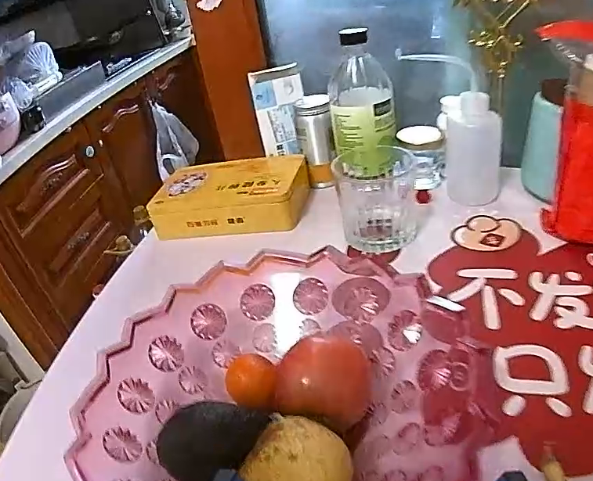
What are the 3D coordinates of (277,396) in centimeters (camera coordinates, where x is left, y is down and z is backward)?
(1.3, 10.0, -29.7)

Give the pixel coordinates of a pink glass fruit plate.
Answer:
[117,432]

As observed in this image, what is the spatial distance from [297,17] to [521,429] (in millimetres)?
555

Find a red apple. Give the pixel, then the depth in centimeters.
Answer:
(323, 379), 28.9 centimeters

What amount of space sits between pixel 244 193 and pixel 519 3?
40.6 centimetres

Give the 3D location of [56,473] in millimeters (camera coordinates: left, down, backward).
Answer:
(213, 180, -335)

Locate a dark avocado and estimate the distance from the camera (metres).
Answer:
(204, 441), 0.271 metres

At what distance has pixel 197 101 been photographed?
209.4cm

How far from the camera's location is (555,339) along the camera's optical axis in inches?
13.64

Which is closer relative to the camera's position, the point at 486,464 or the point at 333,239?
the point at 486,464

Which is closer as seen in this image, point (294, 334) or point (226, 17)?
point (294, 334)

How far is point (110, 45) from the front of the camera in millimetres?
1757

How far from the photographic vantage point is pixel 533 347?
34.5cm

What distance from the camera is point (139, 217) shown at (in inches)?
64.93

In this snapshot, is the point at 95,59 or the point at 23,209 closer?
the point at 23,209

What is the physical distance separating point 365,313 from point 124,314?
0.27 metres

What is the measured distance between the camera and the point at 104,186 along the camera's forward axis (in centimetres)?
154.1

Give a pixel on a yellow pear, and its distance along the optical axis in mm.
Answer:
[300,475], 231 mm

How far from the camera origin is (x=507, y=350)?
34.7 cm

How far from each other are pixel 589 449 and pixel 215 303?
0.31m

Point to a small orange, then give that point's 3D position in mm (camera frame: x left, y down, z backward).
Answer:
(249, 379), at (34, 96, -324)

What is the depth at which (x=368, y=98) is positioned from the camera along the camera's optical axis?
52.1 cm
